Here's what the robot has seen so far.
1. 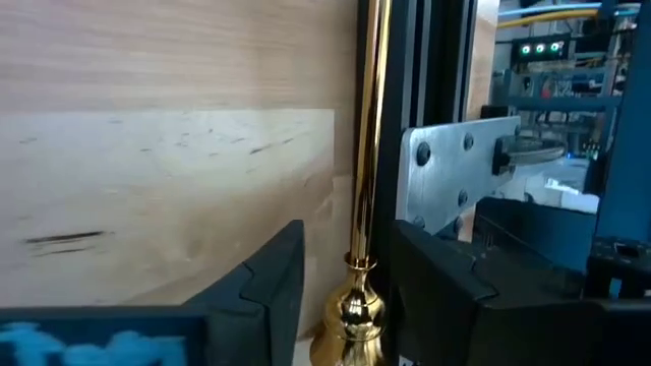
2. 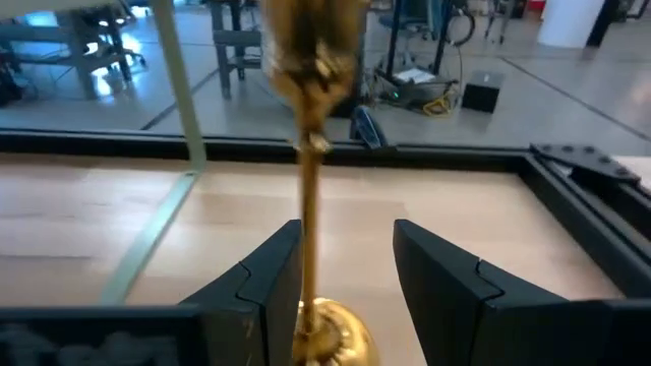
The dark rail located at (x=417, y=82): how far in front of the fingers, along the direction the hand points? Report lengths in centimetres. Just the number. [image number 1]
4.0

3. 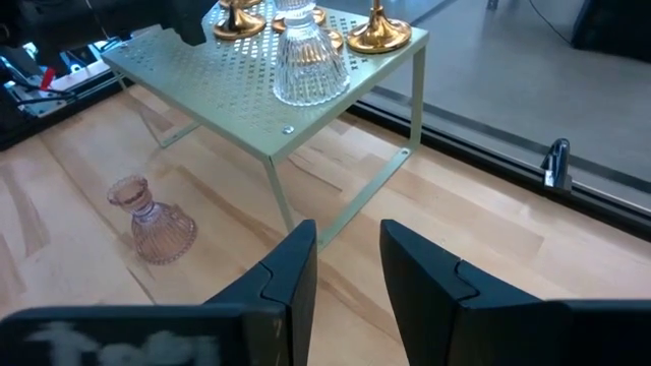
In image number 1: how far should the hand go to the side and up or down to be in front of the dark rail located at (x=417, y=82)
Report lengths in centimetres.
right by 2.6, then up by 4.6

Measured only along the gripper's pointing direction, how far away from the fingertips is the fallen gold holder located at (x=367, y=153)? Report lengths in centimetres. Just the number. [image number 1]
1.2

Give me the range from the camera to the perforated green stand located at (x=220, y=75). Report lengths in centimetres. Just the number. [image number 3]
33.1

